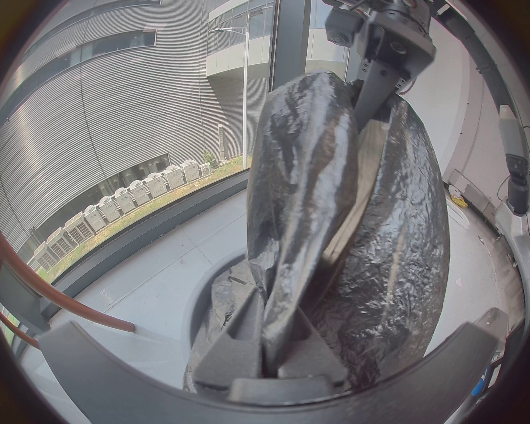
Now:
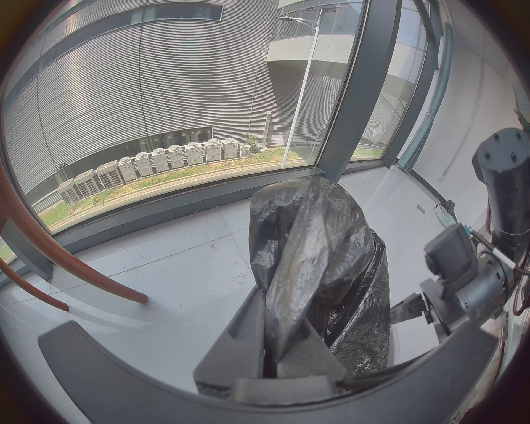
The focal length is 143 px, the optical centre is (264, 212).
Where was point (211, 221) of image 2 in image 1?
[176, 240]
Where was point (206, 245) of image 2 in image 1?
[175, 262]
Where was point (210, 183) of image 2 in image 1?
[167, 205]
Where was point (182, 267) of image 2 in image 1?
[158, 289]
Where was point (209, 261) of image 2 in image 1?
[181, 276]
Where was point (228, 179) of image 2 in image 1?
[184, 197]
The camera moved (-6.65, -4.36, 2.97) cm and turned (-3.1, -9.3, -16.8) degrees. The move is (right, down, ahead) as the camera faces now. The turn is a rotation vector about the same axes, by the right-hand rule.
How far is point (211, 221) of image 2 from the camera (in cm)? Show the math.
In image 1: (176, 240)
Lens distortion: too large to triangulate
Depth ≈ 49.2 cm
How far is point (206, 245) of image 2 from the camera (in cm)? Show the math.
In image 1: (175, 262)
Lens distortion: too large to triangulate
Depth ≈ 42.5 cm
